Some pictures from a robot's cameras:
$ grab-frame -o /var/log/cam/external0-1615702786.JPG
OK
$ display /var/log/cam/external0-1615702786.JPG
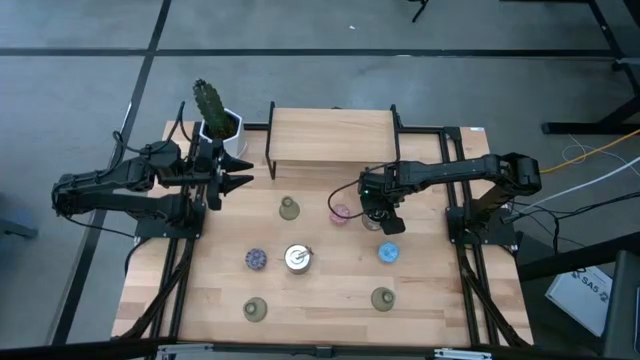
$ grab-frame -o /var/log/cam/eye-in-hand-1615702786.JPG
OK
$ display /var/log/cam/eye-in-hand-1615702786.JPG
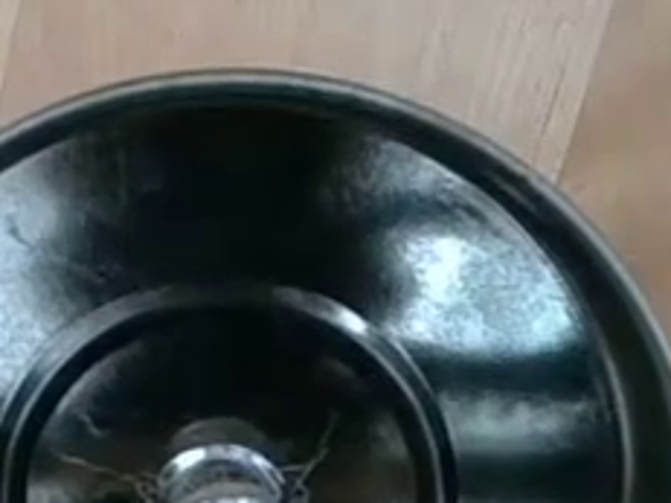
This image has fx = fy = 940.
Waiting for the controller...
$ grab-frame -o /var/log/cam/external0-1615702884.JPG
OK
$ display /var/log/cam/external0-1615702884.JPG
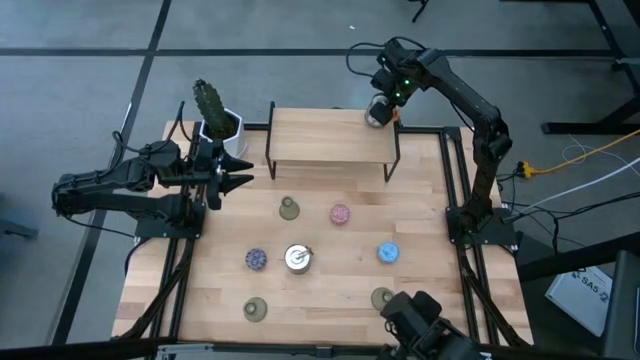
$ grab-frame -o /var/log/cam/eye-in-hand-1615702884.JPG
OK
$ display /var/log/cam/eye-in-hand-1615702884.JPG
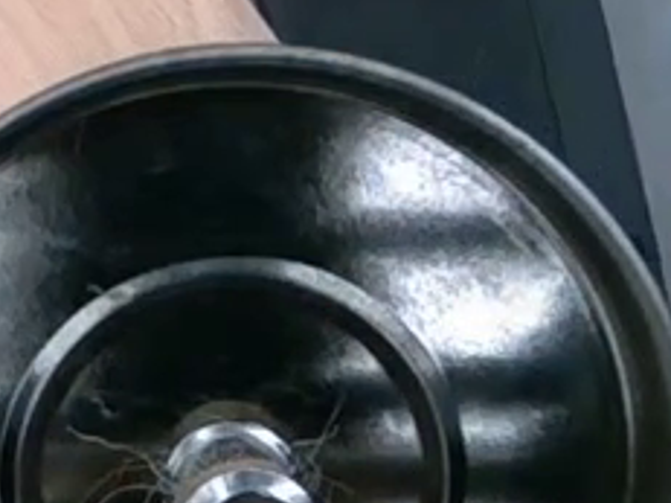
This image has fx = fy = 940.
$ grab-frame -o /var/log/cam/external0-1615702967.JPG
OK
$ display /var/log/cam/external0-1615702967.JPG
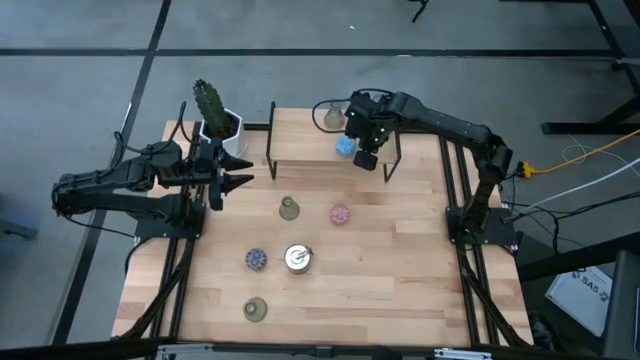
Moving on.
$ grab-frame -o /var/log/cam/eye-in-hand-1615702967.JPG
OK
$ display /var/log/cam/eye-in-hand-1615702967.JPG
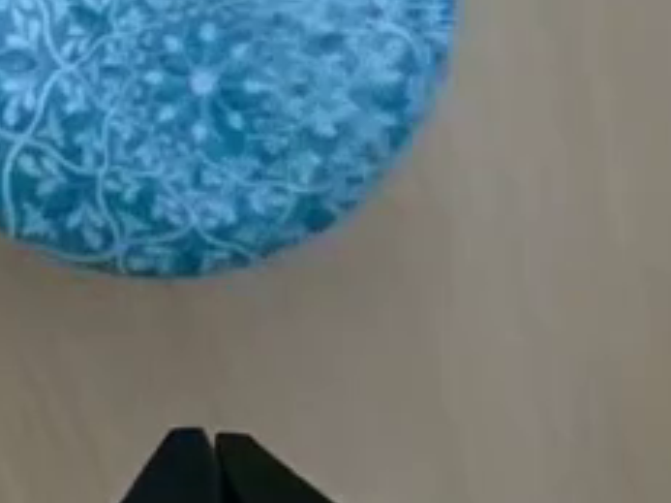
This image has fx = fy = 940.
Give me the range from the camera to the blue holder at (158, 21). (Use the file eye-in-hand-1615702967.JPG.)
8.6 cm
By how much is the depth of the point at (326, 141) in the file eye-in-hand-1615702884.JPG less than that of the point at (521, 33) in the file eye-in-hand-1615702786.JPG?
8.4 cm
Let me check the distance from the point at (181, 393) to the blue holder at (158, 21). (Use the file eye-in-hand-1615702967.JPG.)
6.7 cm
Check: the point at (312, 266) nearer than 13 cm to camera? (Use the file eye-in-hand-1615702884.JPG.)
Yes
